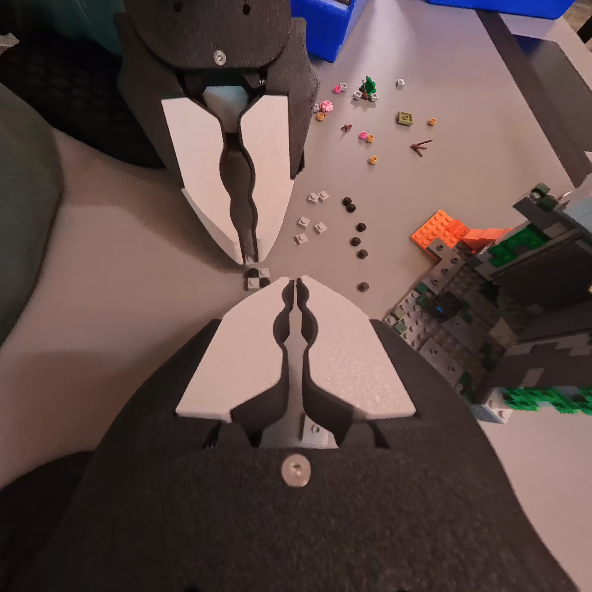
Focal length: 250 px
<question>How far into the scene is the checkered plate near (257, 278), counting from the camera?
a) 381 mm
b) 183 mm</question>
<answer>b)</answer>
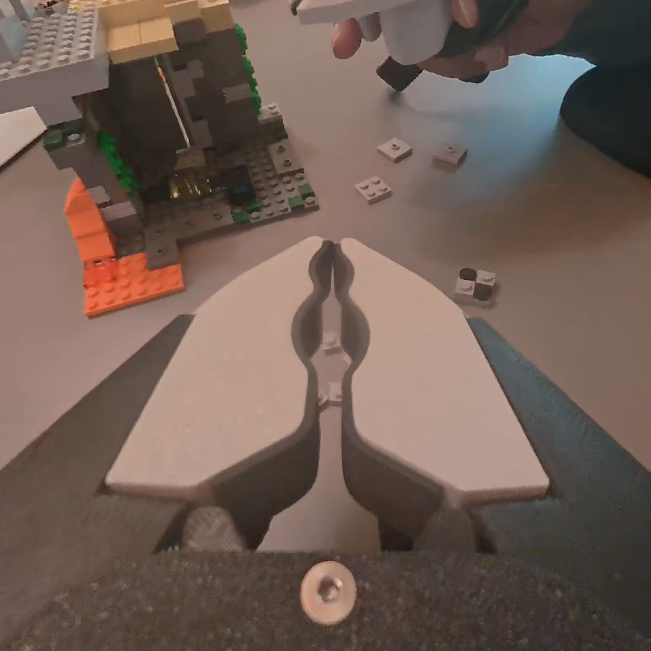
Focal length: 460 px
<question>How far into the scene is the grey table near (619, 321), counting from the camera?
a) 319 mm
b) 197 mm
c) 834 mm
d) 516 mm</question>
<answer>b)</answer>
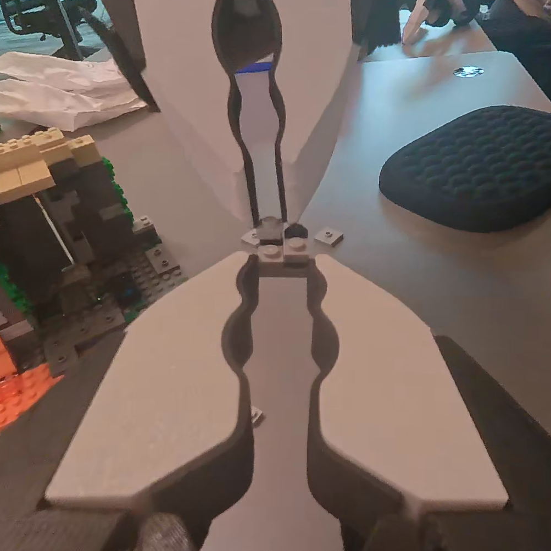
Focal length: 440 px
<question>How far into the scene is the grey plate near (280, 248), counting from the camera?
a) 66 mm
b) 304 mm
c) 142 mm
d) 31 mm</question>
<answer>c)</answer>
